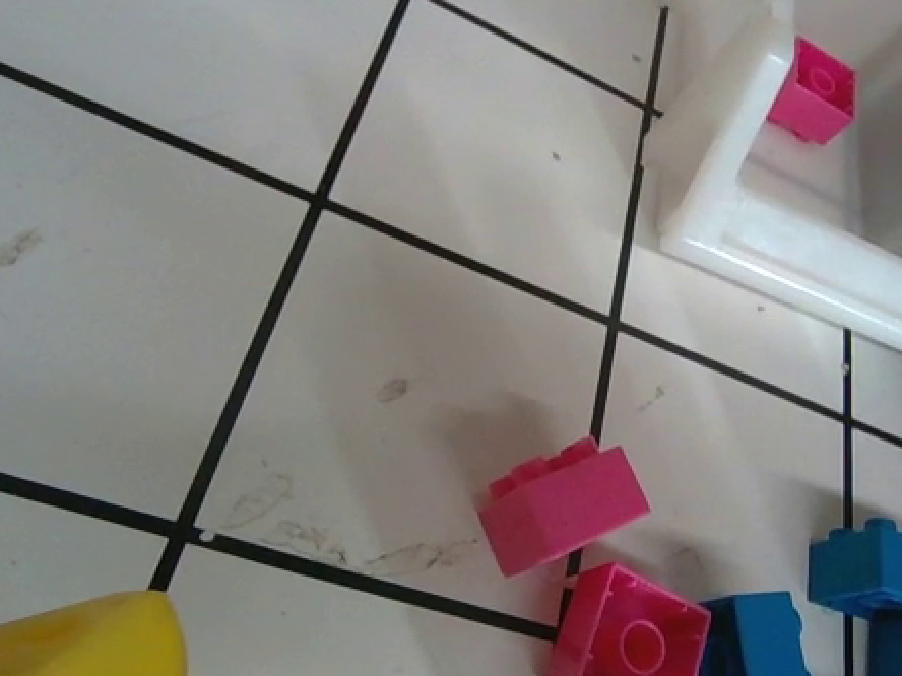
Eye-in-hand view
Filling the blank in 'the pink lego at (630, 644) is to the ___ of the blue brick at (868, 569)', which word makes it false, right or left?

Right

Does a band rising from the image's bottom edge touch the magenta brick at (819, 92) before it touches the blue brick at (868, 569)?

No

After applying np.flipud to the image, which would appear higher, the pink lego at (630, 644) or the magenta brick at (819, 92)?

The pink lego

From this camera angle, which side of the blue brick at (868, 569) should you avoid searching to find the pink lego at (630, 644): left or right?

Right

